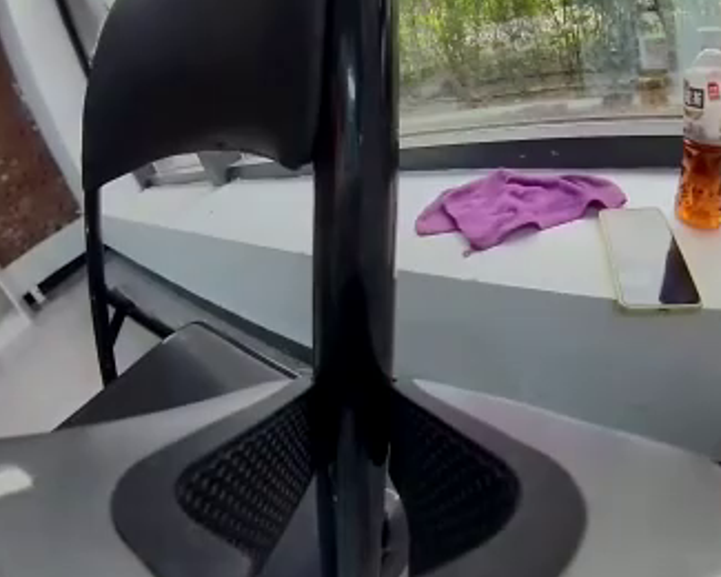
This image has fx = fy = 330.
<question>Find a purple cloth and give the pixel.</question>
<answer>[520, 203]</answer>
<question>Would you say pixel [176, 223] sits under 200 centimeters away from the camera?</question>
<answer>yes</answer>
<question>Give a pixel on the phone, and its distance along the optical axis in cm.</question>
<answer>[646, 262], 28 centimeters</answer>
